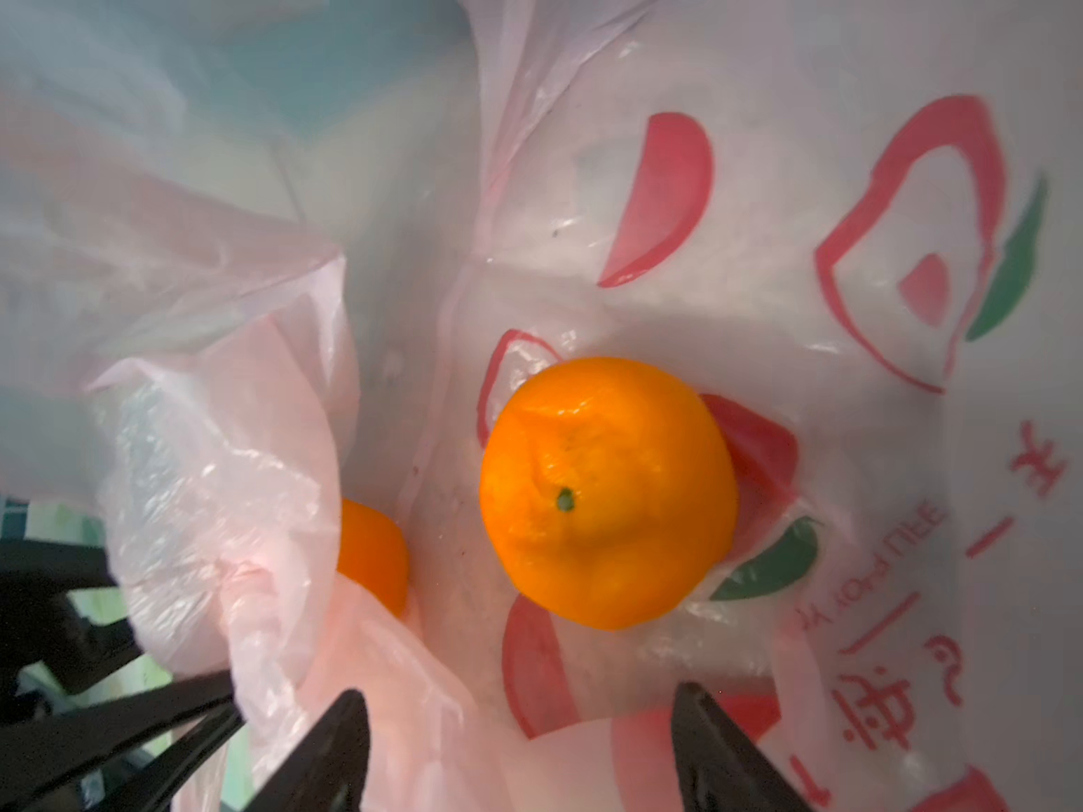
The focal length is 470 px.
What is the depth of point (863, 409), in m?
0.134
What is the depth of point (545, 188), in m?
0.194
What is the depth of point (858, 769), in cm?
12.7
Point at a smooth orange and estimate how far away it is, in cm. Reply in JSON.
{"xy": [608, 480], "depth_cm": 12.0}
